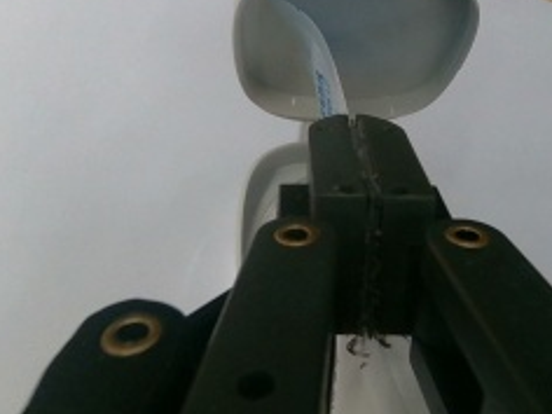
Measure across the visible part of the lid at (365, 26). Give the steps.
Real span ≈ 7.3 cm
Endpoints: (235, 26), (475, 26)
Span in pixels = 475 - 235 = 240 px
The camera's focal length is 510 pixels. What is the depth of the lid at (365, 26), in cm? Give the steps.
Distance = focal length × real span / span in pixels = 510 × 7.3 / 240 = 15.5 cm
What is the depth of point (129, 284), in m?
0.269
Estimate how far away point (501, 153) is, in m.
0.320
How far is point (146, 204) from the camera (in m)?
0.286
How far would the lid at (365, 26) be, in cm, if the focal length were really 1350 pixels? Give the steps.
Distance = focal length × real span / span in pixels = 1350 × 7.3 / 240 = 41.1 cm
